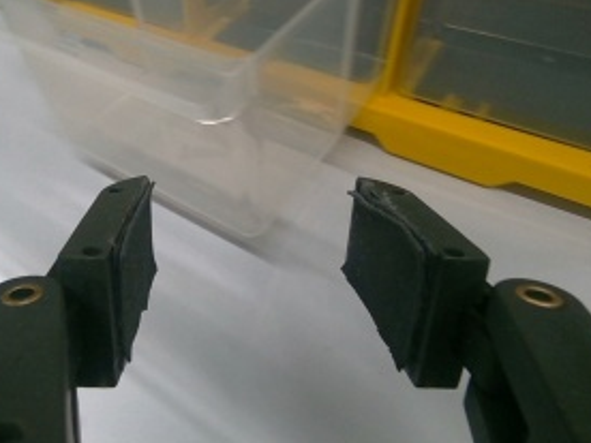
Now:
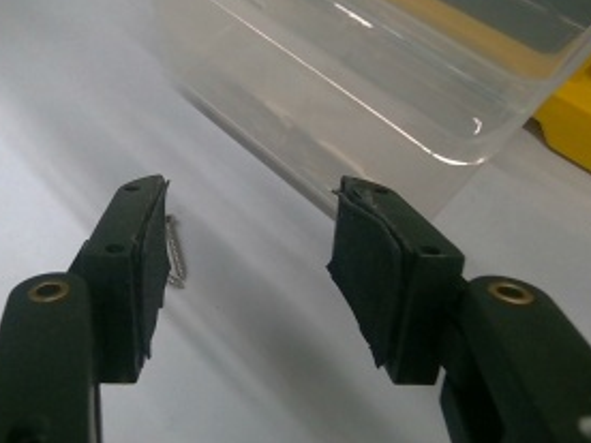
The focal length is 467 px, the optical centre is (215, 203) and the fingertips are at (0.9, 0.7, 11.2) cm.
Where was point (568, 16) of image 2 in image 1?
[359, 50]
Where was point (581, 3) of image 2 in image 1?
[364, 41]
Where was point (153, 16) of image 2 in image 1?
[46, 102]
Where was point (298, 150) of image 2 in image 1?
[189, 189]
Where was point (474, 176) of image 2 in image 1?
[317, 177]
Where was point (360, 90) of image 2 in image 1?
[232, 135]
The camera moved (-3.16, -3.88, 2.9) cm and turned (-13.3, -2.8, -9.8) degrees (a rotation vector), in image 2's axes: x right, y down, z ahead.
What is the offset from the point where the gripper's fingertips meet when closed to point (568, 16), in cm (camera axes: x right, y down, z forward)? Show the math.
Same point in image 1: (359, 50)
Lens distortion: small
With the camera's turn undone = (359, 50) rotated by (13.3, 2.8, 9.8) degrees = (439, -52)
Shift in x = 439 - 568 = -129 px
Pixels from centre = 439 - 215 = 224 px
Depth = (focal length * move right - pixels from centre * move ahead) / shift = (467 * (-3.16) - 224 * 2.9) / (-129) = (-1475.72 - 649.6) / (-129) = -2125.32 / (-129) = 16.5 cm
Right of the camera: about 12.6 cm
Down from the camera: about -6.7 cm
Offset = (right, down, depth) - fingertips = (12.6, -6.7, 16.5) - (0.9, 0.7, 11.2) = (11.7, -7.4, 5.3) cm
Between the fingers? no
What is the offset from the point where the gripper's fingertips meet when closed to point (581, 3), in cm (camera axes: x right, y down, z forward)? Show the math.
Same point in image 1: (364, 41)
Lens distortion: small
With the camera's turn undone = (364, 41) rotated by (13.3, 2.8, 9.8) degrees = (447, -63)
Shift in x = 447 - 581 = -134 px
Pixels from centre = 447 - 215 = 232 px
Depth = (focal length * move right - pixels from centre * move ahead) / shift = (467 * (-3.16) - 232 * 2.9) / (-134) = (-1475.72 - 672.8) / (-134) = -2148.52 / (-134) = 16.0 cm
Right of the camera: about 12.7 cm
Down from the camera: about -6.9 cm
Offset = (right, down, depth) - fingertips = (12.7, -6.9, 16.0) - (0.9, 0.7, 11.2) = (11.8, -7.6, 4.8) cm
Between the fingers? no
